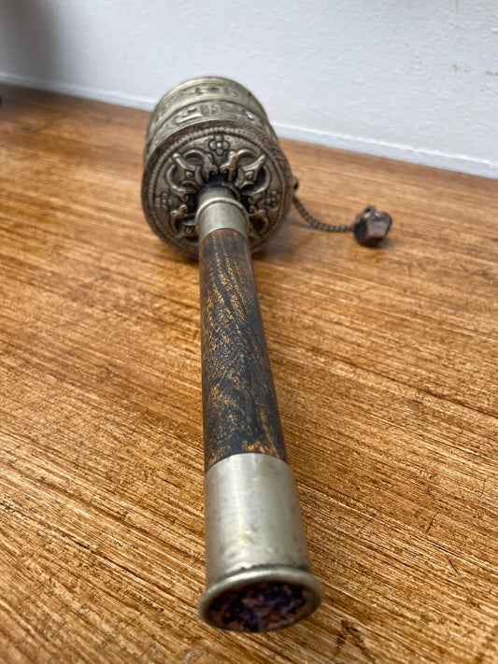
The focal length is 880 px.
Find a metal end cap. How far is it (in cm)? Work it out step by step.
Pixel: (261, 599)
Endpoints: (198, 609), (322, 589)
Span in the image = √((322 − 198)² + (609 − 589)²) = 126 px
True span ≈ 3.2 cm
Distance from the camera = focal length × true span ÷ span in the image = 880 × 3.2 ÷ 126 = 22.3 cm
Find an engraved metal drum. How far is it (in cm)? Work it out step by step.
Pixel: (213, 159)
Endpoints: (196, 78), (252, 250)
Span in the image = √((252 − 196)² + (250 − 78)²) = 181 px
True span ≈ 7.7 cm
Distance from the camera = focal length × true span ÷ span in the image = 880 × 7.7 ÷ 181 = 37.4 cm
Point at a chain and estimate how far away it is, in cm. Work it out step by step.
Pixel: (319, 222)
Endpoints: (292, 202), (349, 232)
Span in the image = √((349 − 292)² + (232 − 202)²) = 64 px
True span ≈ 3.1 cm
Distance from the camera = focal length × true span ÷ span in the image = 880 × 3.1 ÷ 64 = 42.6 cm
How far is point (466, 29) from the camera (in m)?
0.465
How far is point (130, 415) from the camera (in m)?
0.311
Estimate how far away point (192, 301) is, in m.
0.378
